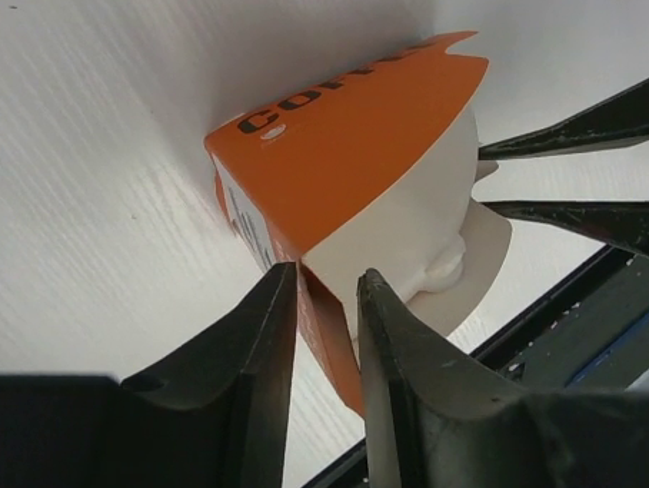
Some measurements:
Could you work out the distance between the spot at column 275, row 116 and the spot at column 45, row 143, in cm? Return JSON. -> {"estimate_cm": 9.3}
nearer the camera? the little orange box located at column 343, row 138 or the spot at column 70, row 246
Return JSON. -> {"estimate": "little orange box located at column 343, row 138"}
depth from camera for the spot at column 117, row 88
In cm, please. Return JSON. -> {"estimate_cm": 22.2}
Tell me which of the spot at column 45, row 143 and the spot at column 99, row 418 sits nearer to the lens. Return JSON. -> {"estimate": "spot at column 99, row 418"}
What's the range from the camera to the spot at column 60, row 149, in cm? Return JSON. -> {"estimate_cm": 22.2}
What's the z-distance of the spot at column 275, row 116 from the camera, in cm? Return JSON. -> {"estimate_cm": 23.1}
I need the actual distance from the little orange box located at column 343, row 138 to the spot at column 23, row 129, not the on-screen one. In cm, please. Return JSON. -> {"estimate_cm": 12.7}
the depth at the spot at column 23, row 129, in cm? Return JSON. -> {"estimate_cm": 21.3}
